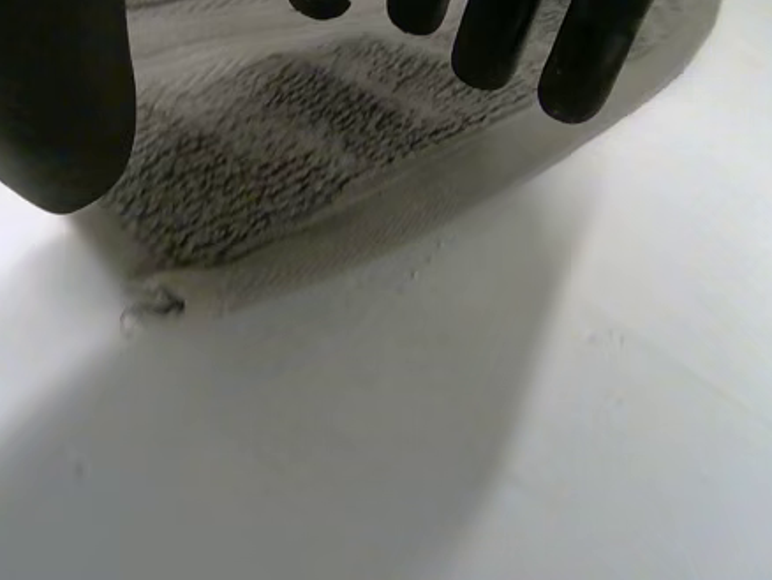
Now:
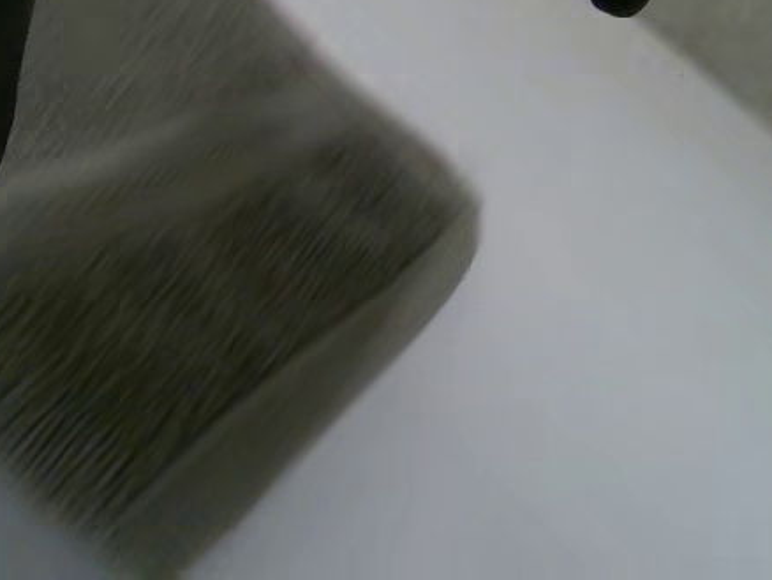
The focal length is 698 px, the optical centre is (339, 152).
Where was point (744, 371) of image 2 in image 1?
out of view
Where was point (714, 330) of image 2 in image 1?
out of view
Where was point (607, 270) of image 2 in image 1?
out of view
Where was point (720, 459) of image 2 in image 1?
out of view
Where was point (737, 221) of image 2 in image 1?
out of view
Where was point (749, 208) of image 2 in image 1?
out of view
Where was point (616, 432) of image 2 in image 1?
out of view
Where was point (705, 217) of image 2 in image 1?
out of view
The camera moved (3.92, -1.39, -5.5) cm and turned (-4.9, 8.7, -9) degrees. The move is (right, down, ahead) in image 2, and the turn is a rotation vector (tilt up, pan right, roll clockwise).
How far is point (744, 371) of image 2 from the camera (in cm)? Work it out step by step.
In image 1: out of view, so can't triangulate
Depth ~ 33.3 cm
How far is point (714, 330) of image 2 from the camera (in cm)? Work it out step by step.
In image 1: out of view, so can't triangulate
Depth ~ 34.1 cm
